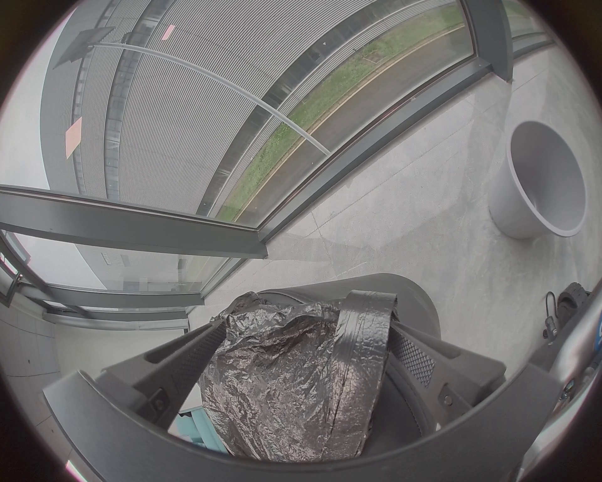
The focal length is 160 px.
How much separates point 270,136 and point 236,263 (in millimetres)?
755

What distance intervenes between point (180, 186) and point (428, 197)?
80.4cm

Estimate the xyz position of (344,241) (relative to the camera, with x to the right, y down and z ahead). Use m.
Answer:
(0.153, 0.005, 0.573)

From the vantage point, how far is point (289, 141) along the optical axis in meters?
0.490

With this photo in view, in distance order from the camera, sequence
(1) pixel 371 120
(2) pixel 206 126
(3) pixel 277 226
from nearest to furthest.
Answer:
(2) pixel 206 126 → (1) pixel 371 120 → (3) pixel 277 226

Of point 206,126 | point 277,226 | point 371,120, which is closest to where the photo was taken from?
point 206,126

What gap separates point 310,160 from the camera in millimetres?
588

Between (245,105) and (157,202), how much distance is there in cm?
44.7

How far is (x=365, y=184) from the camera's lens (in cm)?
54.3

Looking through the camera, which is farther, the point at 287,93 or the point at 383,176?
the point at 383,176

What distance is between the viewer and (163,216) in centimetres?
47.2

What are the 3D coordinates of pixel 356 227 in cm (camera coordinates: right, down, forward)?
(19.0, -4.4, 55.0)

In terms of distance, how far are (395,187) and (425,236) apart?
0.183m

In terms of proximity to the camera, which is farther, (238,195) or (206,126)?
(238,195)

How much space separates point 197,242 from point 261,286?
421mm

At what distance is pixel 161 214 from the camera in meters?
0.468

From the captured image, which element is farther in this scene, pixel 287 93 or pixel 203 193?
pixel 203 193

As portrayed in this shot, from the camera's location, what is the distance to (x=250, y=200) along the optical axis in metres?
0.656

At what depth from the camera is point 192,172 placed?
0.443 metres

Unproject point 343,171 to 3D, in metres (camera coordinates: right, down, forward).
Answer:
(0.160, -0.259, 0.575)

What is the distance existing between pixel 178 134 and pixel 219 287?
1.126 metres

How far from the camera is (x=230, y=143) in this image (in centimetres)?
42.2

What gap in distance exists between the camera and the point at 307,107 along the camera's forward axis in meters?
0.403
